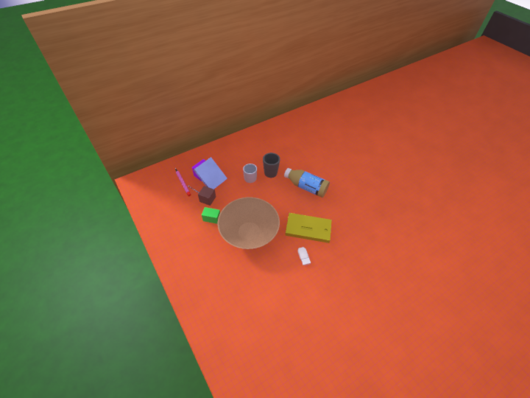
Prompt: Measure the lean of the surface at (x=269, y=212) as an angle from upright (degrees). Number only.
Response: 41

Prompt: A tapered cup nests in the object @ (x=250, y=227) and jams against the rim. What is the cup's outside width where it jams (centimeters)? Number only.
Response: 16

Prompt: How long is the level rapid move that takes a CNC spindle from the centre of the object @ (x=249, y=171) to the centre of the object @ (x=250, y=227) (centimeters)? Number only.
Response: 20

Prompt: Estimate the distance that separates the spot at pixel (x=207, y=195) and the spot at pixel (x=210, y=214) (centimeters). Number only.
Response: 6

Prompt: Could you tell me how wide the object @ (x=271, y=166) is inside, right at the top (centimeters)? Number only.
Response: 4

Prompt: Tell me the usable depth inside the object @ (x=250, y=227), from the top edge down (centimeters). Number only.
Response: 5

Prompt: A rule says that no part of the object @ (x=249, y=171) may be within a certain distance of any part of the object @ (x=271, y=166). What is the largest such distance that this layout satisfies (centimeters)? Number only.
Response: 2

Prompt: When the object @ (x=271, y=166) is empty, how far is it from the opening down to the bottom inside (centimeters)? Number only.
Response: 6

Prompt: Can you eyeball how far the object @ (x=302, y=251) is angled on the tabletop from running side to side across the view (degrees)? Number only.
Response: 76

